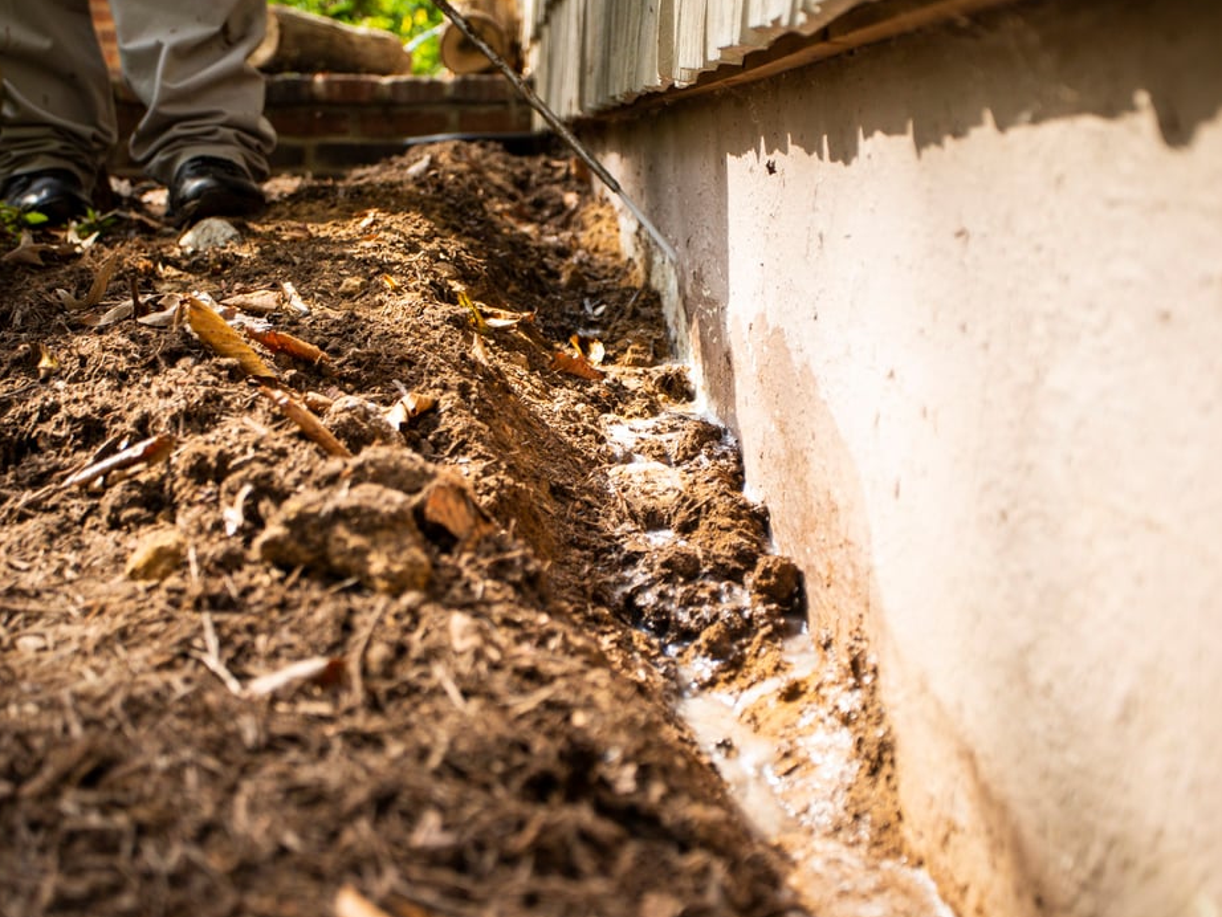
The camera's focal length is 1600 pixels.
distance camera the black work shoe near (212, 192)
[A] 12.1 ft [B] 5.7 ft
[B]

